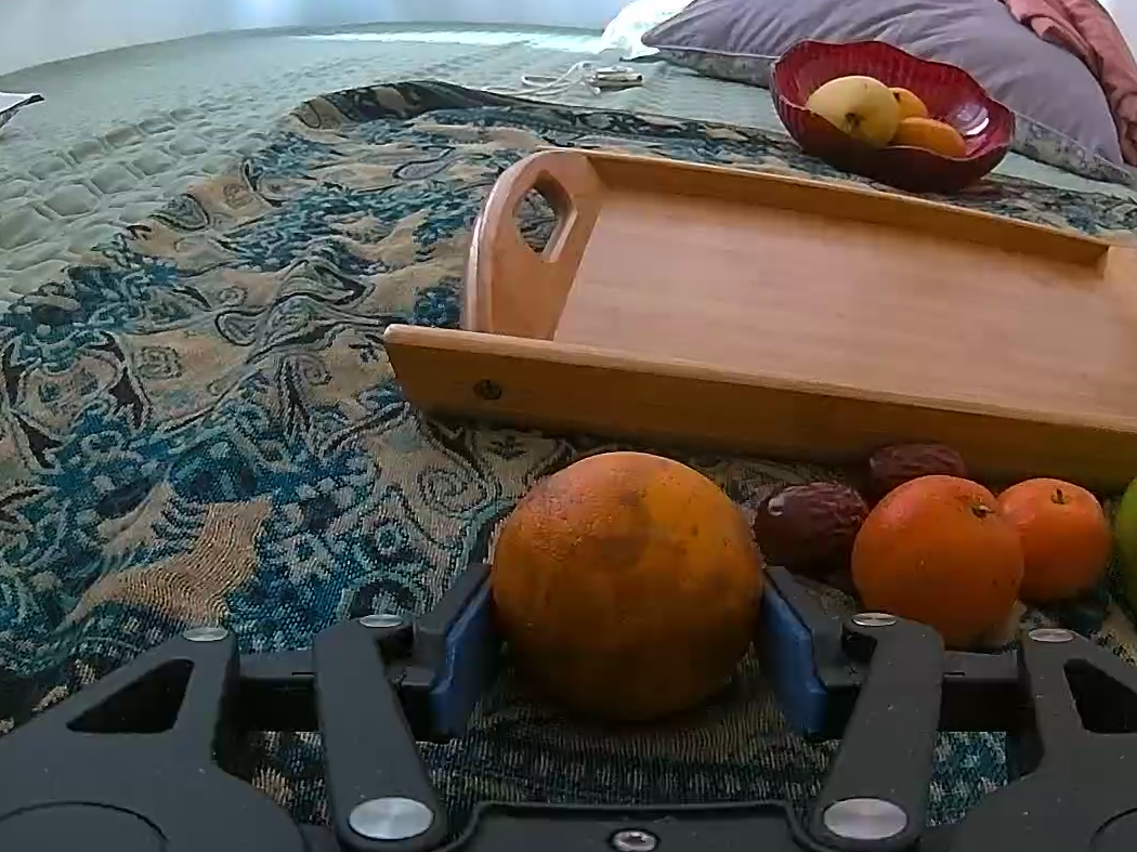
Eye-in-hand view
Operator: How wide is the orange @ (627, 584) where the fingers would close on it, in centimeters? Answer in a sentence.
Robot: The physical width of the orange @ (627, 584) comes out to 4.7 centimeters.
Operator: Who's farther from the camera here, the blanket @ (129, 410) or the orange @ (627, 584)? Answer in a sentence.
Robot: Of the blanket @ (129, 410) and the orange @ (627, 584), the more remote from the camera is the blanket.
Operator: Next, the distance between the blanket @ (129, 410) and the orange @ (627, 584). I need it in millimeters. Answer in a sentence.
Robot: Between the blanket @ (129, 410) and the orange @ (627, 584), the distance is 177 millimeters.
